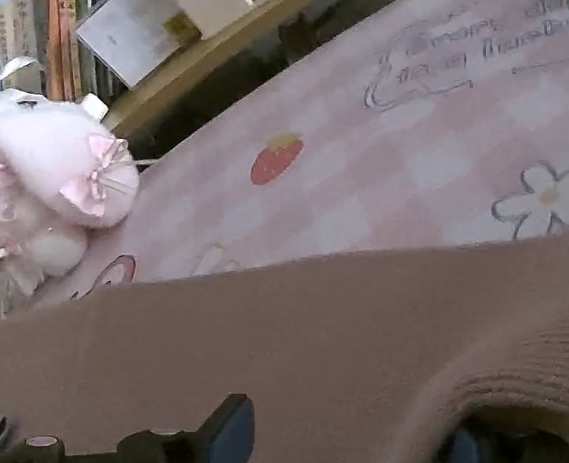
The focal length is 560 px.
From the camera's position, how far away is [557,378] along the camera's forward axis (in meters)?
0.099

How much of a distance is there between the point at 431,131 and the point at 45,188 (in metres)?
0.270

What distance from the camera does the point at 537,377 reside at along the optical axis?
0.333 feet

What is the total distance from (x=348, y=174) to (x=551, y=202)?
0.368 ft

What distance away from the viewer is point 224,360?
0.709ft

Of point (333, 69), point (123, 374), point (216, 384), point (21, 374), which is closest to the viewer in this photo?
point (216, 384)

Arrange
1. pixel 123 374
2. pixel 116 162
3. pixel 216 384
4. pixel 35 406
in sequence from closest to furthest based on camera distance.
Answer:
pixel 216 384 → pixel 123 374 → pixel 35 406 → pixel 116 162

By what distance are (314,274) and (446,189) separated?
0.225ft

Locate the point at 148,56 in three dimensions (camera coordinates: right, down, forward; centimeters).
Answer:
(-12.0, -15.3, 47.3)

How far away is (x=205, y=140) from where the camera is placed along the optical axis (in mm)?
421

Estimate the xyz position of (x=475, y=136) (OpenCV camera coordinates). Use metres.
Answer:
(0.084, -0.043, 0.241)

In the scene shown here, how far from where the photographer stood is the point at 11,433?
28.2 cm

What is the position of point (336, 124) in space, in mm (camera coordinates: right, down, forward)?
(29, -61, 320)

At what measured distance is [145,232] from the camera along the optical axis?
0.389 m

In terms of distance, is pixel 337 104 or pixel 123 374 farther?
pixel 337 104

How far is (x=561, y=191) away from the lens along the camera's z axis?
7.60 inches

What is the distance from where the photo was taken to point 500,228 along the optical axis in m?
0.202

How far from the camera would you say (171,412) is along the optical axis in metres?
0.216

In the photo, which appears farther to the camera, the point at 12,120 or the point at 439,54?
the point at 12,120

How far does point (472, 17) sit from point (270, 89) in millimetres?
158

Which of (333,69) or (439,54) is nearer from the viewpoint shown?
(439,54)

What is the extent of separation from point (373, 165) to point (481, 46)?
0.304 ft

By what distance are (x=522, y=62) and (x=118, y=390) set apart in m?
0.247
